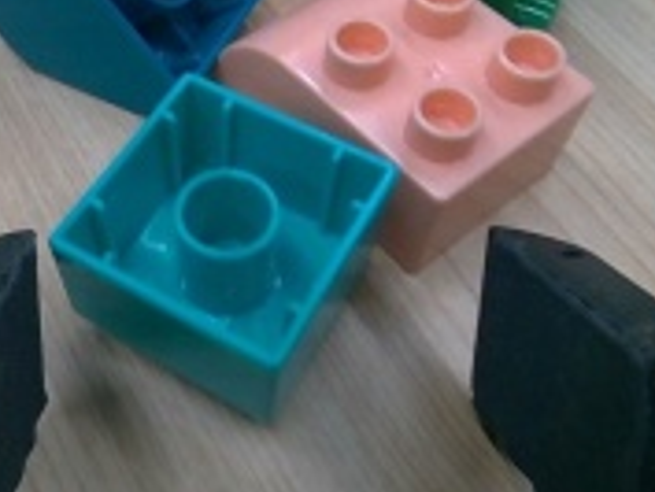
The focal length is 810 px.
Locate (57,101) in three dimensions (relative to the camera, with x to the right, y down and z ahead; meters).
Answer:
(-0.046, -0.025, 0.132)

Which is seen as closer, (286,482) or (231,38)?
(286,482)

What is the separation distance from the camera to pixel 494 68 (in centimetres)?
11.5

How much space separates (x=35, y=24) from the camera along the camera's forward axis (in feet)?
0.406

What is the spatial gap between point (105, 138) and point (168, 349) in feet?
0.144

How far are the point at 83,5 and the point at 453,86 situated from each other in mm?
55

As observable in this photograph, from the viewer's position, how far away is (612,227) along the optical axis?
13.1cm

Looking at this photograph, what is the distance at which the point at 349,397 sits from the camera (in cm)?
11.2

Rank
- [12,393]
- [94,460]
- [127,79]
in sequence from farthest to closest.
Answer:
1. [127,79]
2. [94,460]
3. [12,393]

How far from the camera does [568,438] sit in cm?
8.1

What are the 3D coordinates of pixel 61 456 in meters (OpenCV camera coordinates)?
(-0.035, 0.028, 0.103)

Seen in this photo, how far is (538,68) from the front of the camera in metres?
0.119

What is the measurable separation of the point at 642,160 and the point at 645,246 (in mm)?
16

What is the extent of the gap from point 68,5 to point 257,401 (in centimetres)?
6.6

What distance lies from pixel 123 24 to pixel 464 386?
0.071 m

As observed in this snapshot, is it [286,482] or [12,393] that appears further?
[286,482]

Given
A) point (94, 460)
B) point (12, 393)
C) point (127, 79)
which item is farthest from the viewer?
point (127, 79)

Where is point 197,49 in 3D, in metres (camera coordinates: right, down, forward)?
(-0.021, -0.032, 0.128)

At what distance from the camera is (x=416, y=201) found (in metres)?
0.111

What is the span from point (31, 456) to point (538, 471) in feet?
0.204

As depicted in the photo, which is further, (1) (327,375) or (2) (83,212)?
(1) (327,375)

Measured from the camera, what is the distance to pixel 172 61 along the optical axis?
0.125 metres

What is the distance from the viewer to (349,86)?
0.114 metres
